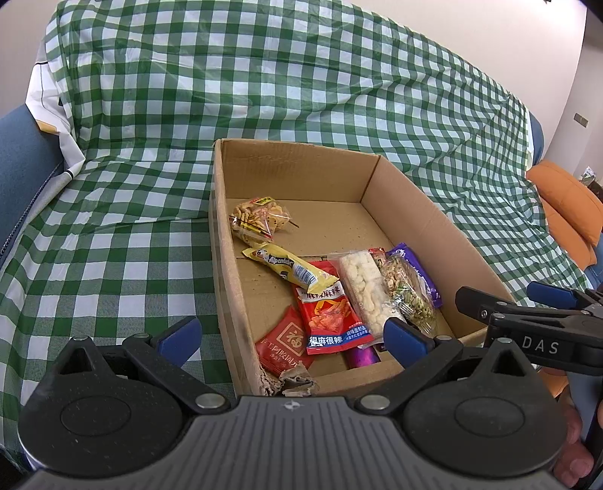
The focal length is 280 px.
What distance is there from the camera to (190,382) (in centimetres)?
6.5

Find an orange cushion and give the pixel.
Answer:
(569,211)

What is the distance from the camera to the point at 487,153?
0.803 meters

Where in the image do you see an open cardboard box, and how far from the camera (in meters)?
[294, 173], 0.430 meters

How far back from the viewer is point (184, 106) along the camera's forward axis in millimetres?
486

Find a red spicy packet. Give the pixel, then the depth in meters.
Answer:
[326, 317], 0.270 meters

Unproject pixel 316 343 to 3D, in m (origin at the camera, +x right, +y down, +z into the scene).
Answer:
(0.021, 0.086, 0.252)

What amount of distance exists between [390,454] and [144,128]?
2.108ft

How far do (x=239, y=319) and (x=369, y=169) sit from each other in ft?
1.249

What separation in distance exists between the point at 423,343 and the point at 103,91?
2.122 ft

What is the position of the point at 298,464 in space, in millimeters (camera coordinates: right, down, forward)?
(1, 39, 40)

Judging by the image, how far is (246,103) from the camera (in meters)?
0.531

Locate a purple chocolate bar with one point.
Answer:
(418,271)

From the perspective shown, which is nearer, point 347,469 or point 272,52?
point 347,469

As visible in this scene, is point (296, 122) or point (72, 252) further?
point (296, 122)

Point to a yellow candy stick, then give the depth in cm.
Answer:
(290,266), 30.7 cm

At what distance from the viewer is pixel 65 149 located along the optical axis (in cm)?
35.0

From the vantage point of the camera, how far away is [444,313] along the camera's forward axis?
0.334 m

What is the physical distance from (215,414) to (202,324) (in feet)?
0.849

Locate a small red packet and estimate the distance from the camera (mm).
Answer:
[285,347], 252 mm

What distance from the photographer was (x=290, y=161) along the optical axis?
41.2cm

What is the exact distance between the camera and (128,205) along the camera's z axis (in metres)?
0.397
